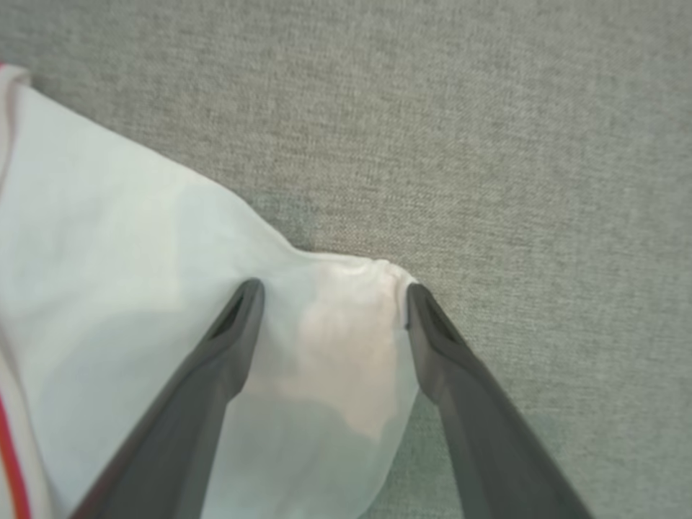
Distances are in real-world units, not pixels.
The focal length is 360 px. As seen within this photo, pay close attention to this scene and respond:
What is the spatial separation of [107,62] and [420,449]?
0.429 feet

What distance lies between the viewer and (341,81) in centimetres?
8.8

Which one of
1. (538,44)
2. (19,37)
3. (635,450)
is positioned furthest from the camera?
(635,450)

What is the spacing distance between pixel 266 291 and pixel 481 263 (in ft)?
0.194

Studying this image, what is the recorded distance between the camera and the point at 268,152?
0.086 m

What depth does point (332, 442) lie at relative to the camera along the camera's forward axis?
99mm

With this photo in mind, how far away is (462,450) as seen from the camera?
0.225 feet

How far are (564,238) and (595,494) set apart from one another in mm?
87

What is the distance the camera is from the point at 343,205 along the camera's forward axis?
9.2cm

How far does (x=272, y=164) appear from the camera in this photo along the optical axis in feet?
0.285

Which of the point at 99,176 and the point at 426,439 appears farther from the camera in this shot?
the point at 426,439

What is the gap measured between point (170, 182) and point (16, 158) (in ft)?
0.117

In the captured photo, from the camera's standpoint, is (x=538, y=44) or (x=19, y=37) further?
(x=538, y=44)

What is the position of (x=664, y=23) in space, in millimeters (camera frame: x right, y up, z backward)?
(93, 69, -105)

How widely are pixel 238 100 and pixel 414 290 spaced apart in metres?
0.065

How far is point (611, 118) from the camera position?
0.104m

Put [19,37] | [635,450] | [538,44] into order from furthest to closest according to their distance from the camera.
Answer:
[635,450]
[538,44]
[19,37]

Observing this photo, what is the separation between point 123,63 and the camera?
7.8 centimetres

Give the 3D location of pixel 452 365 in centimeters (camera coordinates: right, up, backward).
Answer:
(2.3, -2.3, -7.8)

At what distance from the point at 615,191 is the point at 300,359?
0.102m

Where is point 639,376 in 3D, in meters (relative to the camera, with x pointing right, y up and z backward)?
(0.093, -0.037, -0.117)

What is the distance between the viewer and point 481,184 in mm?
98
